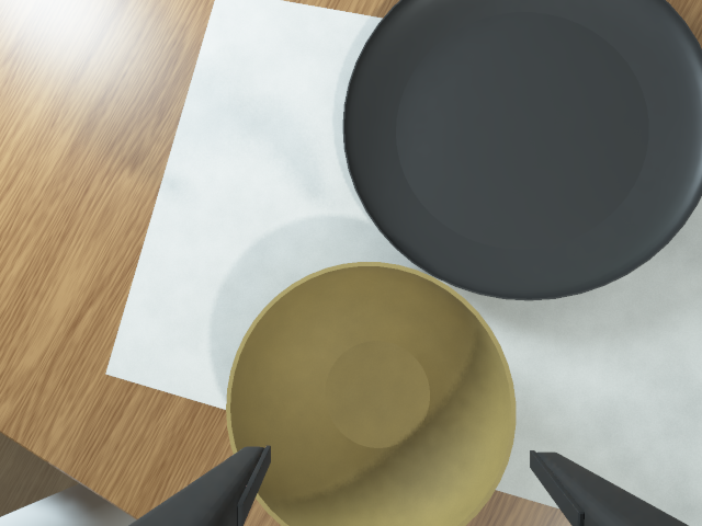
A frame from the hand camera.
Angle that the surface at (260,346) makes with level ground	73°
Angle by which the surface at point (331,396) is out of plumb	90°
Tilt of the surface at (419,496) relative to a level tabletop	50°
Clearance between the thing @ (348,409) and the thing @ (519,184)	1.9cm
